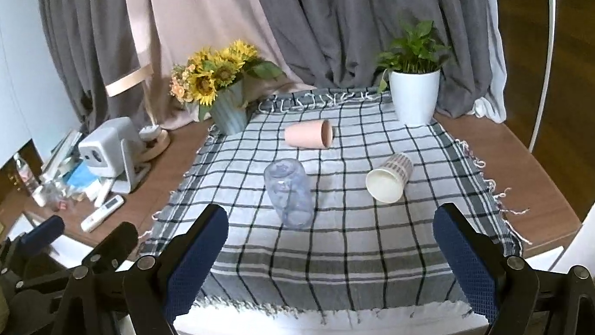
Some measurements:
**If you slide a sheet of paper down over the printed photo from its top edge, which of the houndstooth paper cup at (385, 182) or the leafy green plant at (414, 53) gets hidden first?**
the leafy green plant

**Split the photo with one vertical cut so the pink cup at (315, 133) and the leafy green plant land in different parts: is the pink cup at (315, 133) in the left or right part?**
left

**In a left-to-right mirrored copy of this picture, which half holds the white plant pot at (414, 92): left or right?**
left

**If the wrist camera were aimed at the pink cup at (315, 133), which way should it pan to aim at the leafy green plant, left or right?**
right

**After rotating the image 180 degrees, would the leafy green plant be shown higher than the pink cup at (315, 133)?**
no

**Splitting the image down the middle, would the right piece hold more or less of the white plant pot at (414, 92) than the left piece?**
more

